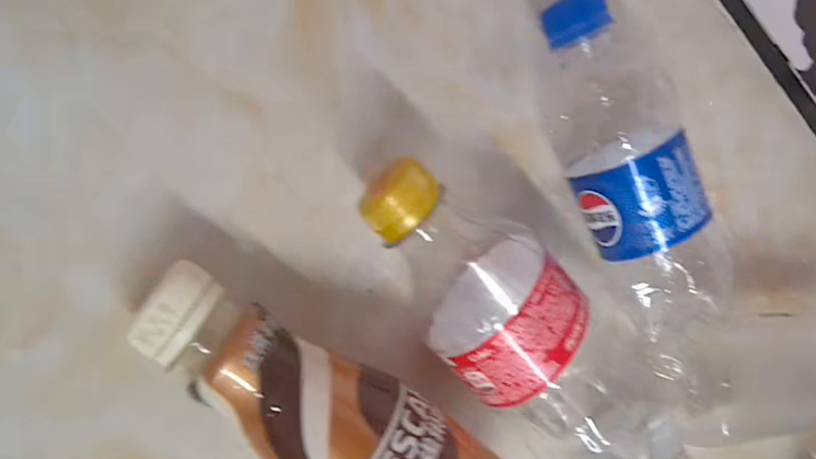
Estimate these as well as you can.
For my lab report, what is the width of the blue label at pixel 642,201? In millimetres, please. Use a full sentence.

Width-wise, the blue label at pixel 642,201 comes in at 53 millimeters.

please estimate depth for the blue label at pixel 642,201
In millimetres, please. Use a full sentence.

The blue label at pixel 642,201 has a depth from the camera of 324 millimeters.

